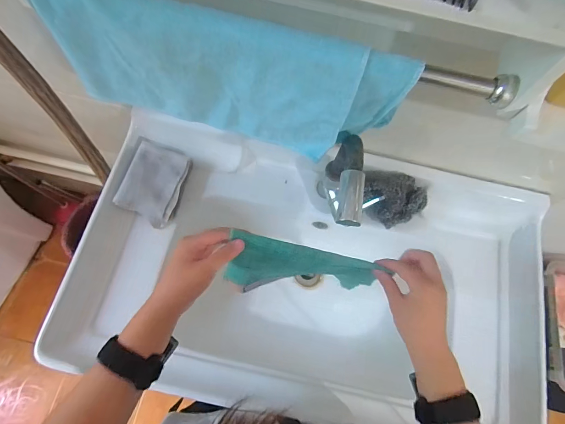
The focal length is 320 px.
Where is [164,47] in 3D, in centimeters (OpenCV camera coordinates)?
(-12.1, -17.1, 34.0)

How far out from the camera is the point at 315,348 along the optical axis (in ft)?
2.03

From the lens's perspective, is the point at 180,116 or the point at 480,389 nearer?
the point at 180,116

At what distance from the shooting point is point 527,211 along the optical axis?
0.58 metres

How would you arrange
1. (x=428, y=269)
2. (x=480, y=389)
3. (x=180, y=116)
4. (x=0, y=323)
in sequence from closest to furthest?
(x=428, y=269) < (x=180, y=116) < (x=480, y=389) < (x=0, y=323)

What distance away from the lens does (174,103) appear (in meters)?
0.43

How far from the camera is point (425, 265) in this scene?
38.7 centimetres

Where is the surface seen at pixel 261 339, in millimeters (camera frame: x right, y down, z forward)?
(-40, 251, 624)

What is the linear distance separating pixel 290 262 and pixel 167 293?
0.502 feet

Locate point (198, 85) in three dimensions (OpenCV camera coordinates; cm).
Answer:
(-9.9, -14.9, 38.5)

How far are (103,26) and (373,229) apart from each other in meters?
0.51

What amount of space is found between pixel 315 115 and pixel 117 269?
1.437 ft

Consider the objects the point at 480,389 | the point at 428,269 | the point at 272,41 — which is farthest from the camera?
the point at 480,389

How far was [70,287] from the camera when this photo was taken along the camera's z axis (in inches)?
20.83

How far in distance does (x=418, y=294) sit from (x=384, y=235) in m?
0.26

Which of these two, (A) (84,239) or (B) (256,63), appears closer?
(B) (256,63)

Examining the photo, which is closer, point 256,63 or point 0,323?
point 256,63

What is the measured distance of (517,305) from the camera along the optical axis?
0.55 meters

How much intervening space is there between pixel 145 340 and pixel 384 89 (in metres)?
0.36

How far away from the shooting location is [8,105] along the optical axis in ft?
3.22

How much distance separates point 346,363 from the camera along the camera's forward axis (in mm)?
594

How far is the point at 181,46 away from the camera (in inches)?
13.21

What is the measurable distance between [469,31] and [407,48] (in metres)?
0.07
